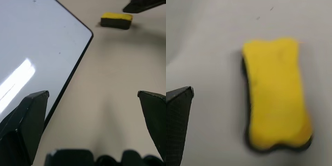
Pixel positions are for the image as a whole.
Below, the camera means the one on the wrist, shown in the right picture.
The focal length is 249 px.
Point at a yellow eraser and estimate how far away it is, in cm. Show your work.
Pixel: (276, 94)
Endpoints: (274, 40), (279, 149)
Size in pixels = √((279 − 274)² + (149 − 40)²) = 109 px
True size ≈ 6.8 cm
Depth = focal length × true size / size in pixels = 249 × 6.8 / 109 = 15.5 cm
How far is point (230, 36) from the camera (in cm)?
17.6
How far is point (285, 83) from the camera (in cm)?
14.9
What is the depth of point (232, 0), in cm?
19.0
